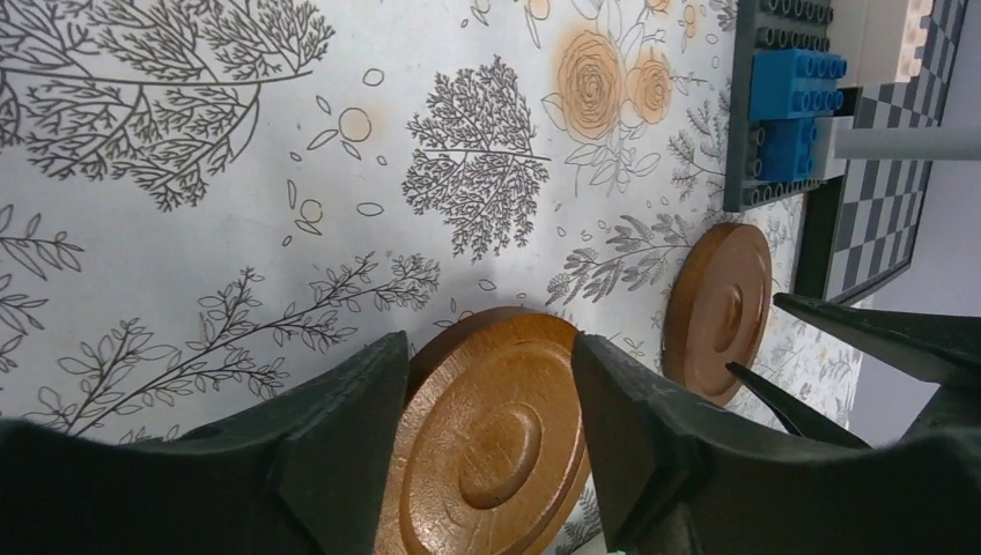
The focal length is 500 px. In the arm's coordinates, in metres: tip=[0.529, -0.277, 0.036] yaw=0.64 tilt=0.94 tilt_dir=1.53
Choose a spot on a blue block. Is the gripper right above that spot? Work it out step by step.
Blue block: pixel (795, 91)
Where the gripper would land: (467, 338)
Error right in the image ~ 0.184 m
Error up in the image ~ 0.093 m
Image right, in the arm's axes = (cos(yaw), sin(yaw)) = (cos(0.64), sin(0.64)) = (0.802, 0.597)
Image up, in the arm's axes = (-sin(yaw), cos(yaw)) = (-0.597, 0.802)
Move = error right * image right + error up * image up = 0.184 * (0.802, 0.597) + 0.093 * (-0.597, 0.802) = (0.092, 0.184) m
Target = tip + move = (0.529, -0.277) + (0.092, 0.184) = (0.621, -0.093) m
Distance to move = sqrt(0.092**2 + 0.184**2) = 0.206 m
Lined up (within 0.02 m)? 0.206 >= 0.02, so no
